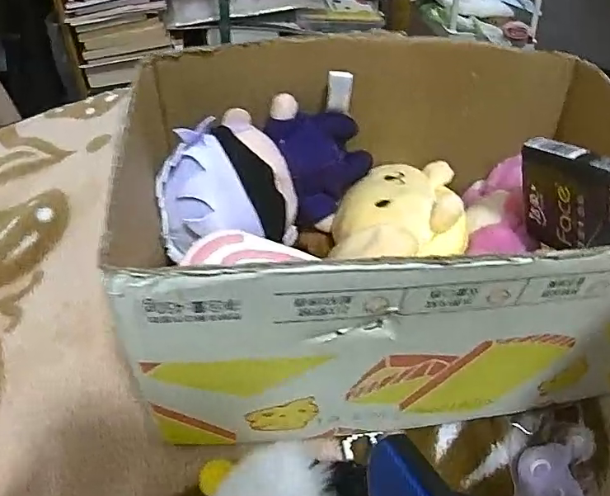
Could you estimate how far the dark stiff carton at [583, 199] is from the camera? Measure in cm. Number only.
18.6
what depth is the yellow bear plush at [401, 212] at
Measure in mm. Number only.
215
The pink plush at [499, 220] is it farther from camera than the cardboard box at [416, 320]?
Yes.
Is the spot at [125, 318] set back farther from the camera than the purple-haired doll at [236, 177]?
No.
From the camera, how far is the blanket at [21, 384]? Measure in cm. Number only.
22.1
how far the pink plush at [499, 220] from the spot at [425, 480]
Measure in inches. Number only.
6.9
